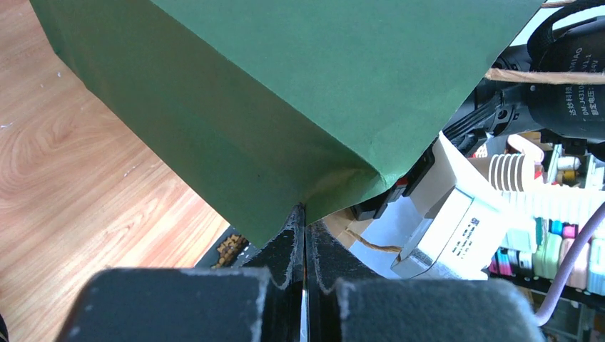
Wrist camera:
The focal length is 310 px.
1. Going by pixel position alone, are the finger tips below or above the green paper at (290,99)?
Below
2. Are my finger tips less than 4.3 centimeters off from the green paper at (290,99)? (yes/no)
No
